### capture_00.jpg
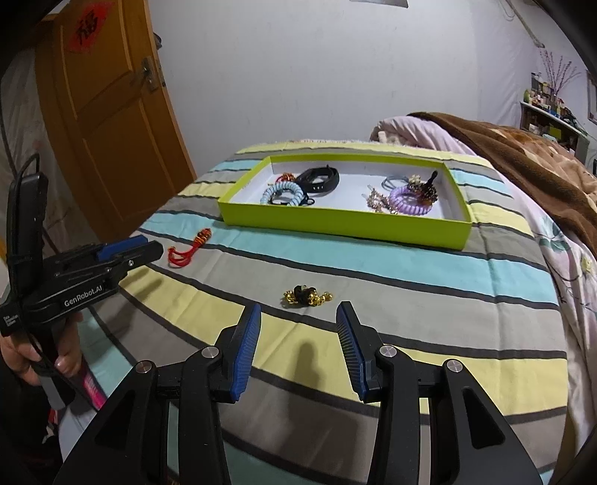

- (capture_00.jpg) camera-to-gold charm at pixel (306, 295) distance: 17.1 centimeters
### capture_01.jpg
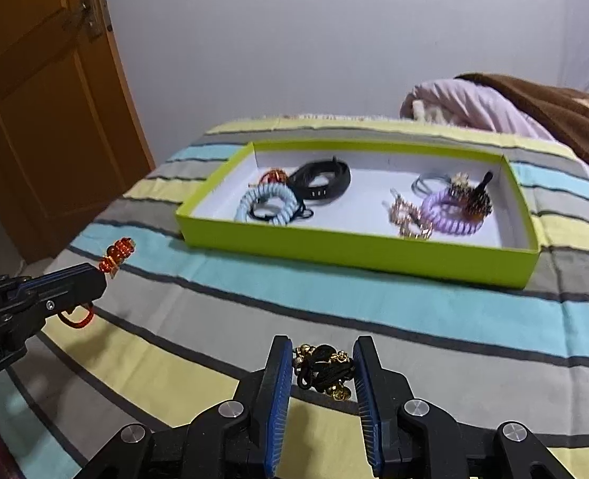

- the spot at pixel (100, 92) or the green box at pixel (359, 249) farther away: the spot at pixel (100, 92)
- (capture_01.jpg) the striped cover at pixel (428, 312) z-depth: 18.5 centimeters
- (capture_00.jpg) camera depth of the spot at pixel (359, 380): 6.8 centimeters
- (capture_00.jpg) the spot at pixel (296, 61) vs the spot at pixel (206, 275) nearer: the spot at pixel (206, 275)
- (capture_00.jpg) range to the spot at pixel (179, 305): 19.5 centimeters
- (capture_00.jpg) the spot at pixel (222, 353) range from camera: 7.7 centimeters
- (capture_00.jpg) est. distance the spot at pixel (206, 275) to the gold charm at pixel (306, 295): 11.1 centimeters
